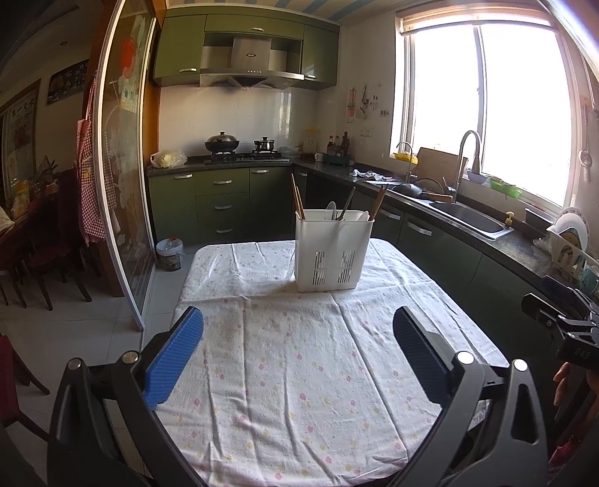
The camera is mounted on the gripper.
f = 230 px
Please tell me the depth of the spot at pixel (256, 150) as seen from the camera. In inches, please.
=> Approx. 82.0 in
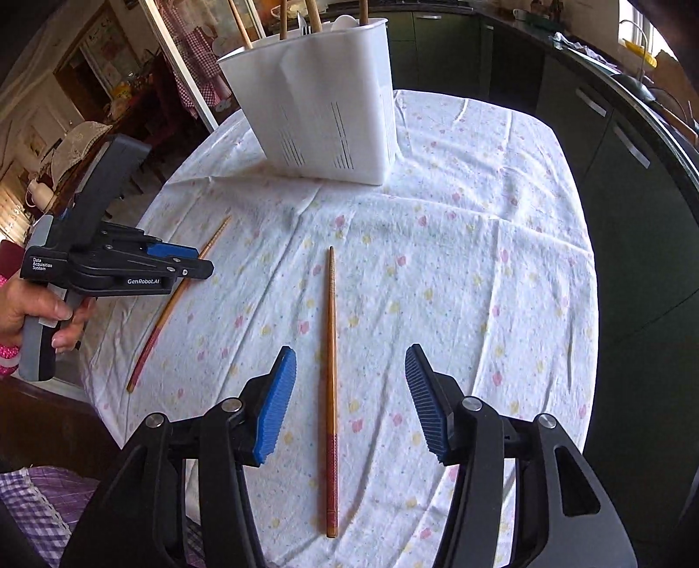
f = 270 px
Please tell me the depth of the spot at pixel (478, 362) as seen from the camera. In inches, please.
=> Approx. 6.5 in
